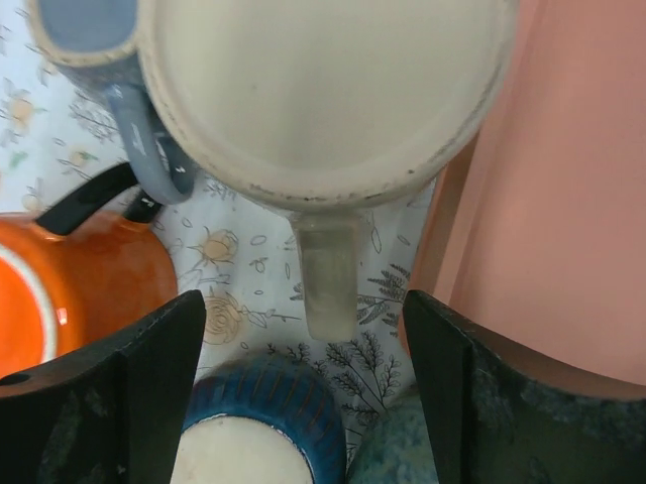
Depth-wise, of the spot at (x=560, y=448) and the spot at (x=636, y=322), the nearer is the spot at (x=560, y=448).
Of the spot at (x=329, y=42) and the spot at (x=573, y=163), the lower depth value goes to the spot at (x=329, y=42).
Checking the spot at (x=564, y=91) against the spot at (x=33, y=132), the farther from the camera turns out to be the spot at (x=33, y=132).
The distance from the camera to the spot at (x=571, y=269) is 7.9 inches.
